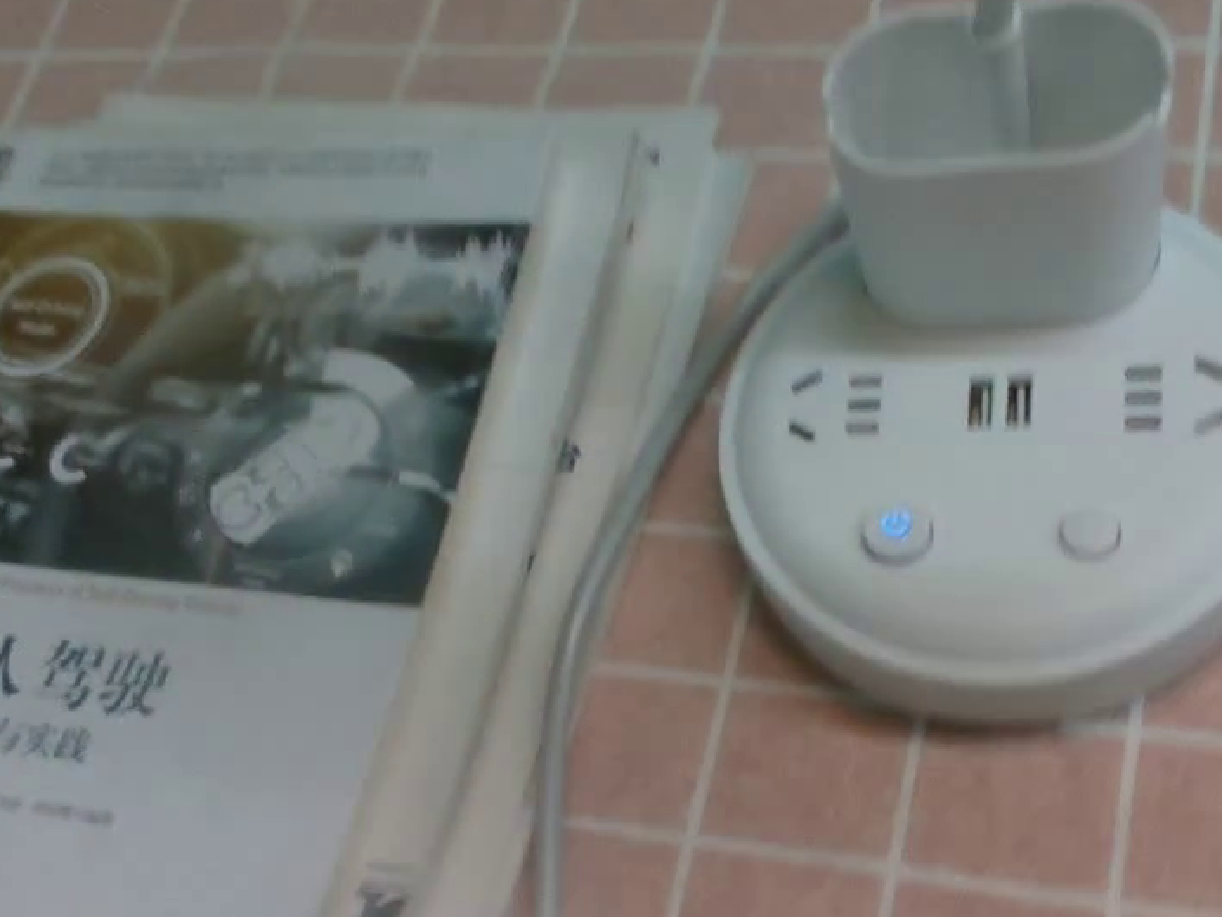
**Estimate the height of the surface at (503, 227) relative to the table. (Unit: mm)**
34 mm

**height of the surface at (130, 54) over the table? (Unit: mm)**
0 mm

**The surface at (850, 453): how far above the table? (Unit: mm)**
28 mm

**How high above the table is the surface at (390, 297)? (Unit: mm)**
34 mm

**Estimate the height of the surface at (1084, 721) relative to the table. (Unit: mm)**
0 mm

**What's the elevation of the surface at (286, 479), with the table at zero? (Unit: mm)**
34 mm

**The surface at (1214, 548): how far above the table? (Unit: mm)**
28 mm

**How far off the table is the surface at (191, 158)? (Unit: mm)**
24 mm

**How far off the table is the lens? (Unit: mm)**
343 mm

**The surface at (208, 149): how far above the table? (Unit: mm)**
23 mm

